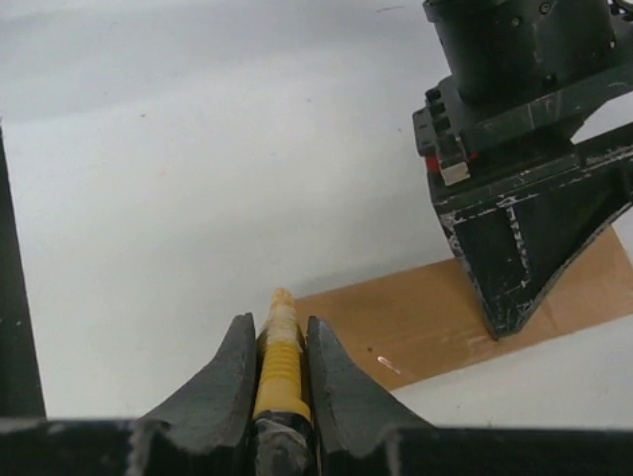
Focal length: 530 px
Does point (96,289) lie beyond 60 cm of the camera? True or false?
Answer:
False.
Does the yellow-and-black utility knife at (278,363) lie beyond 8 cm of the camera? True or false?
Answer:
True.
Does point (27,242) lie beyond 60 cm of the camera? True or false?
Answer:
False.
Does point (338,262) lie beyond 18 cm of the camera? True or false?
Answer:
True.
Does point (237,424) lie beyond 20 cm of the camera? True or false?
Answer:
False.
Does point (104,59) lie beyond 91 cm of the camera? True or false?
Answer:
False.
